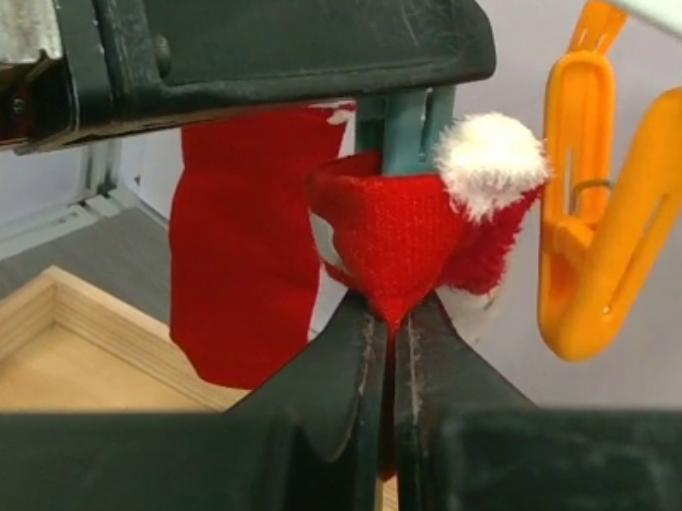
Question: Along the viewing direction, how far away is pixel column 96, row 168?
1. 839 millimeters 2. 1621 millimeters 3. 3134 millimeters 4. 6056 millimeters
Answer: 1

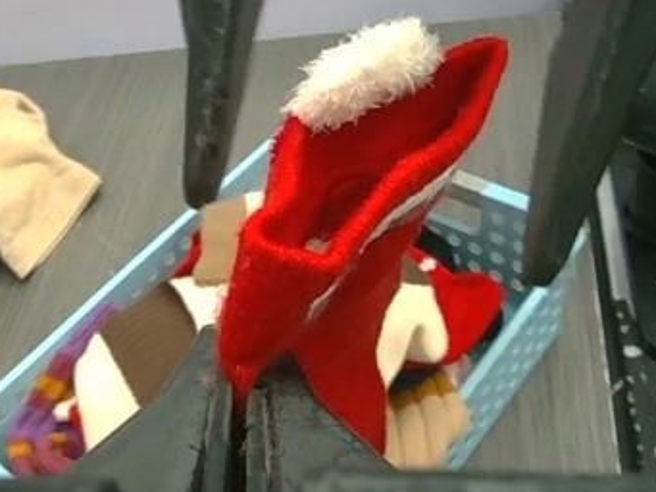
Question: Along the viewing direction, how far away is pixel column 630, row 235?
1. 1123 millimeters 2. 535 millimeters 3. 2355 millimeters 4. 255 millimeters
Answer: 2

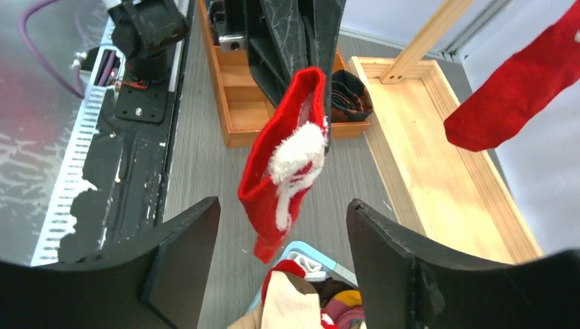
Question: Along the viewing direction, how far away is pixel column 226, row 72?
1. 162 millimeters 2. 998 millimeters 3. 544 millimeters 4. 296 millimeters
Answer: 3

